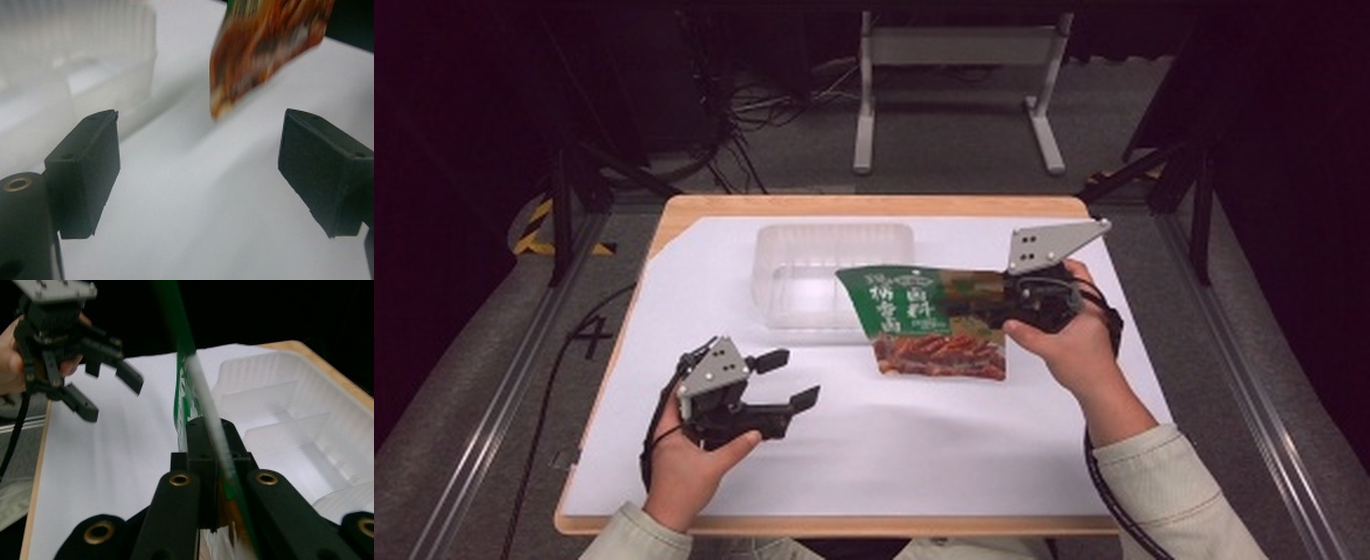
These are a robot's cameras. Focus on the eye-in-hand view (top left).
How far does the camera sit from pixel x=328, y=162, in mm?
79 mm
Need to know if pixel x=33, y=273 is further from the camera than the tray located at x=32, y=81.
no
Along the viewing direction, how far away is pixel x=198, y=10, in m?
0.548 m
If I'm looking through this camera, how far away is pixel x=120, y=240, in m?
0.192 m
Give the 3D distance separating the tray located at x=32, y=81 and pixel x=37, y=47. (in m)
0.076 m
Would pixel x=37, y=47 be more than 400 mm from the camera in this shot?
no
